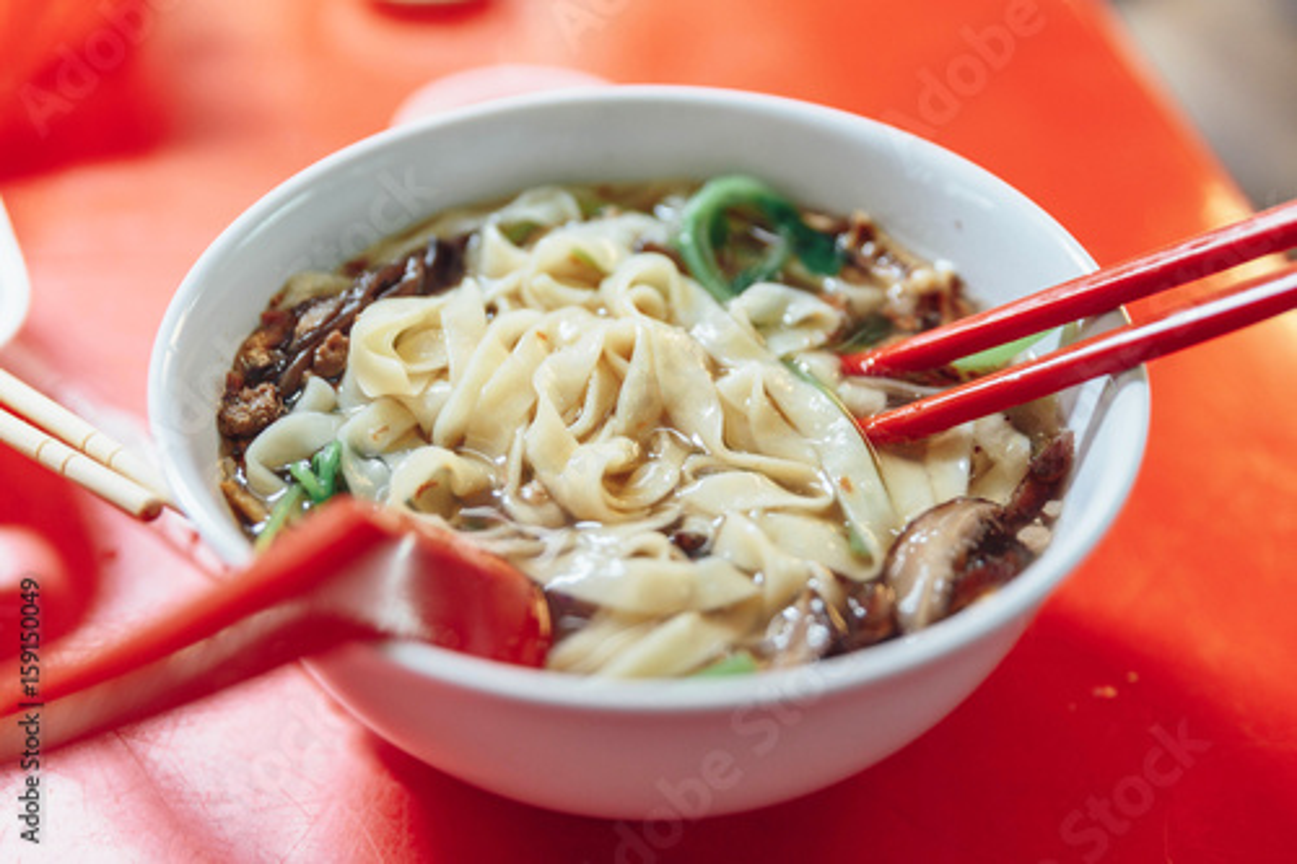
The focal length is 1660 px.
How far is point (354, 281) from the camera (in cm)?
37.4
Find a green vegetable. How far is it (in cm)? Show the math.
Location: (717, 234)
Edges: (680, 224), (839, 252)
Size in the image = √((839 − 680)² + (252 − 224)²) = 161 px
True size ≈ 3.8 cm
Depth = focal length × true size / size in the image = 1660 × 3.8 / 161 = 39.2 cm
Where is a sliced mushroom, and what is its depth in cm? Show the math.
Location: (937, 559)
Edges: (896, 616), (976, 499)
Size in the image = √((976 − 896)² + (616 − 499)²) = 142 px
True size ≈ 2.6 cm
Depth = focal length × true size / size in the image = 1660 × 2.6 / 142 = 30.4 cm
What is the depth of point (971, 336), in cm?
33.8
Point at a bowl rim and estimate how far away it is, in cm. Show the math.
Location: (686, 694)
Edges: (188, 281), (1075, 569)
Size in the image = √((1075 − 188)² + (569 − 281)²) = 933 px
True size ≈ 14.4 cm
Depth = focal length × true size / size in the image = 1660 × 14.4 / 933 = 25.6 cm
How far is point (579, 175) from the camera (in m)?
0.399
